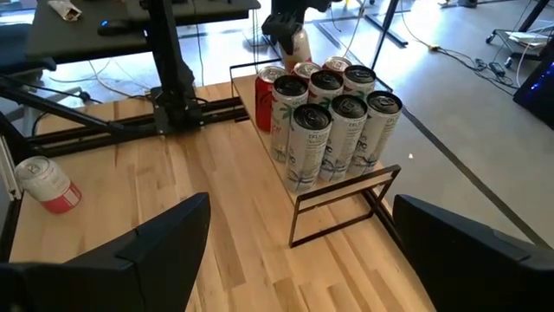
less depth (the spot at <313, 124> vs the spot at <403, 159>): the spot at <313, 124>
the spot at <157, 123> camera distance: 0.75m
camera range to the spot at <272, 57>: 2.72m
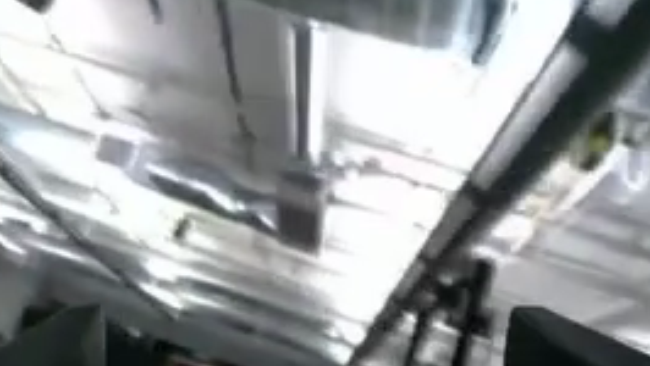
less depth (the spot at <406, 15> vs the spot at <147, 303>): the spot at <406, 15>
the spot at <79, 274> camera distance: 4.93m
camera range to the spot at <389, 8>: 1.92m
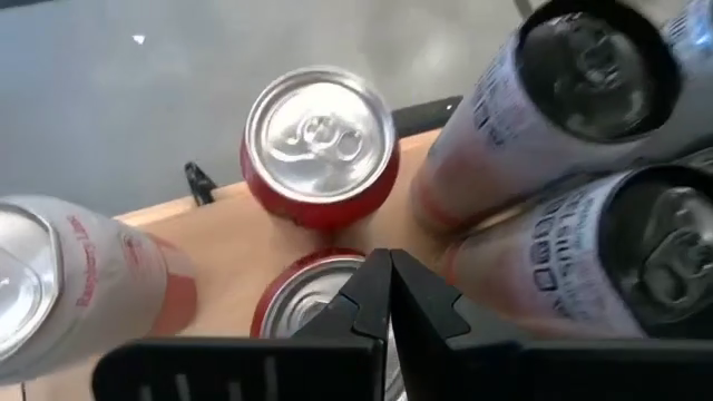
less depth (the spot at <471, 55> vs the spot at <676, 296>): the spot at <676, 296>
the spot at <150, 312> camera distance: 0.16m
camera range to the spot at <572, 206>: 0.11m
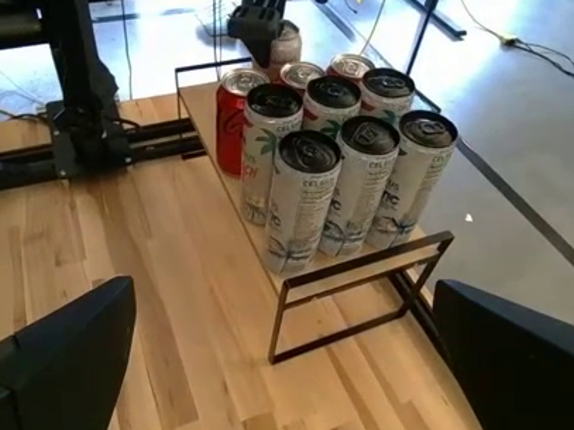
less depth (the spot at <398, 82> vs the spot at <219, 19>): the spot at <398, 82>
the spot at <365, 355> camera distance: 0.60m
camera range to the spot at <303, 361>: 0.59m
